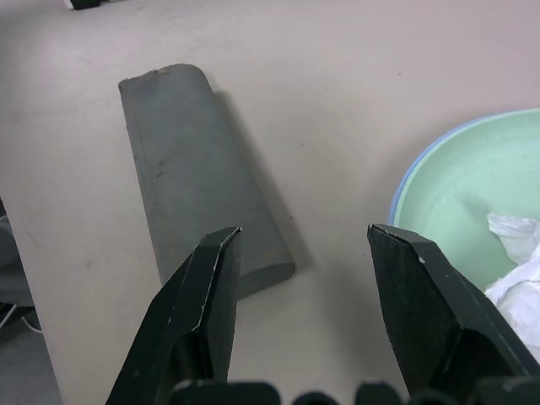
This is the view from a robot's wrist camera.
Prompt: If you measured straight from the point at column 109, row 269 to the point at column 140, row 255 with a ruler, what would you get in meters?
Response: Best guess: 0.014 m.

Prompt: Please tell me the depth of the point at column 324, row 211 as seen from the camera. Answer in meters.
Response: The point at column 324, row 211 sits about 0.146 m away.

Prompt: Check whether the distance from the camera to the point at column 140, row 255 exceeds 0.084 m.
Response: yep

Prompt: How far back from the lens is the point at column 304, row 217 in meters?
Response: Its depth is about 0.146 m.

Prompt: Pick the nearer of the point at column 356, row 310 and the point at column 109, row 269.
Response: The nearer one is the point at column 356, row 310.

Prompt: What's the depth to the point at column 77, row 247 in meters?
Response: It's roughly 0.148 m from the lens.

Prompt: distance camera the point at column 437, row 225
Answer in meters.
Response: Maybe 0.132 m.

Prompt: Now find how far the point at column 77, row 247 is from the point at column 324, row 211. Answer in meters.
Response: About 0.113 m apart.

